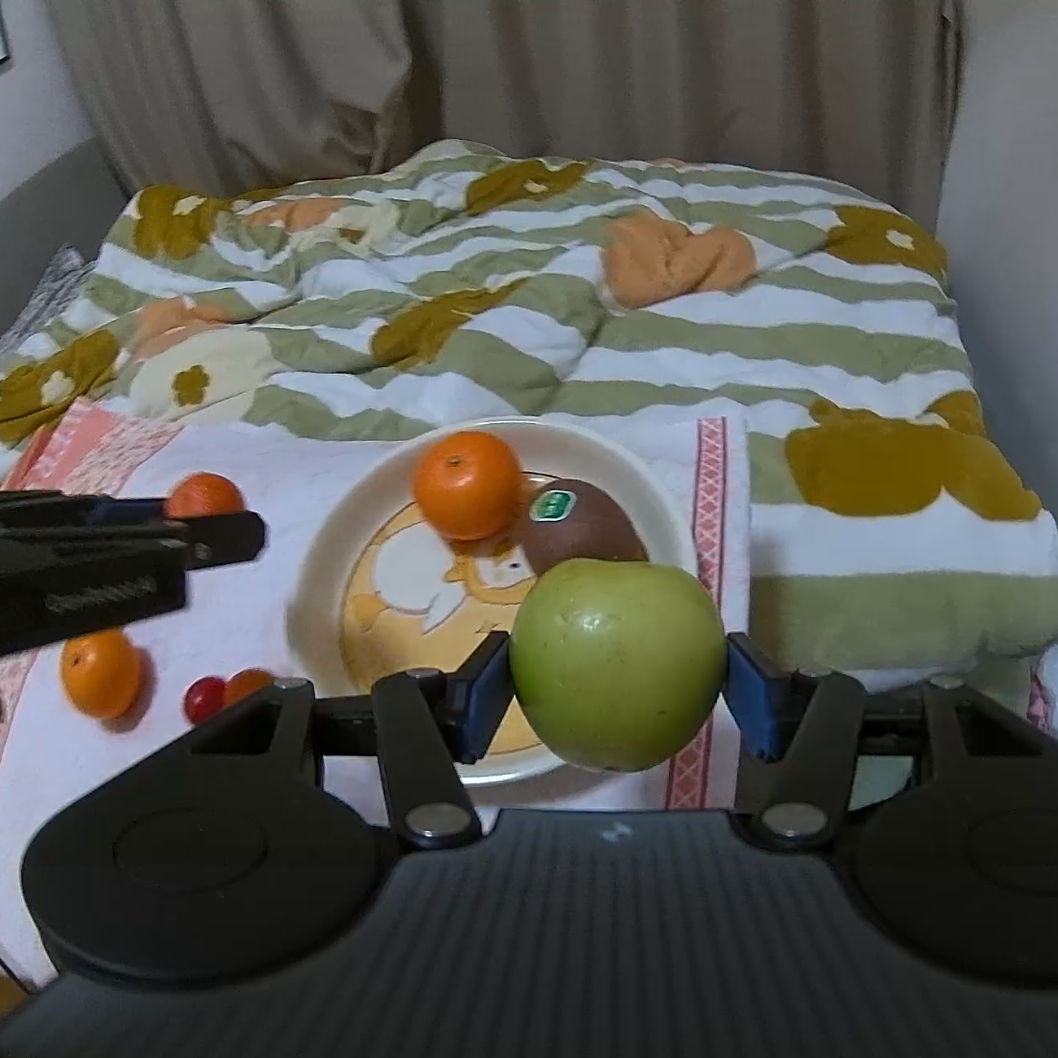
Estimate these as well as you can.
Toward the cream plate @ column 383, row 601: must the green apple shift left or right in the frame?
1: right
2: left
Answer:
2
In camera depth, does carrying the cream plate @ column 383, row 601 to the green apple take it farther from the lens or closer to the lens?
1: closer
2: farther
Answer:
1
Does the green apple stay within the width that fits between gripper fingers opened to 10 centimeters?
1: Yes
2: No
Answer:
1
